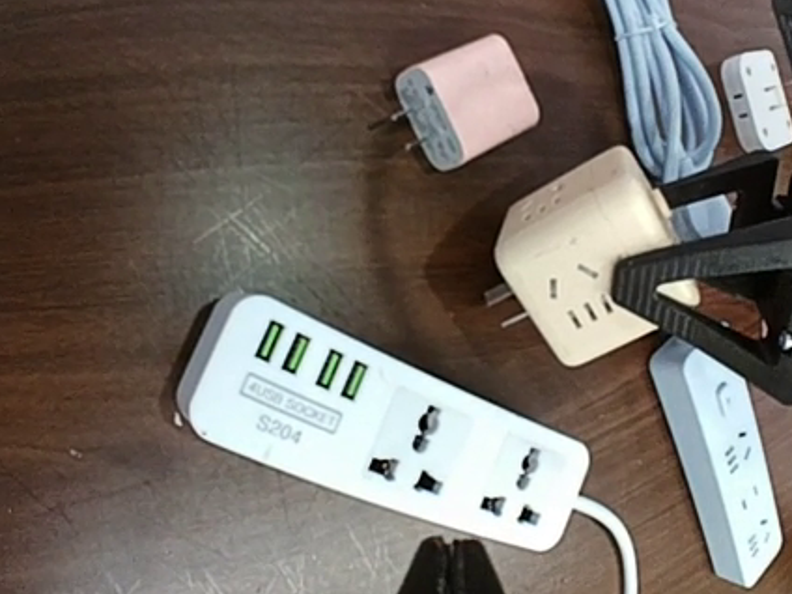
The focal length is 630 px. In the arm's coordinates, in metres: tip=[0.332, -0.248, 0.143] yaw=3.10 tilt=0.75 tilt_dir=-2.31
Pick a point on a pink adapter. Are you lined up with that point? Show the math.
Pink adapter: at (469, 99)
Going straight down, the gripper lands at: (279, 445)
Gap right in the image: about 0.070 m
Gap up in the image: about 0.123 m
Image right, in the arm's axes = (cos(yaw), sin(yaw)) = (cos(3.10), sin(3.10)) = (-0.999, 0.042)
Image up, in the arm's axes = (-sin(yaw), cos(yaw)) = (-0.042, -0.999)
Move = gap right * image right + gap up * image up = 0.070 * (-0.999, 0.042) + 0.123 * (-0.042, -0.999) = (-0.075, -0.120) m
Target = tip + move = (0.332, -0.248) + (-0.075, -0.120) = (0.257, -0.368) m
Length of the move = sqrt((-0.075)^2 + (-0.120)^2) = 0.142 m
Lined up (within 0.02 m)? 0.142 >= 0.02, so no
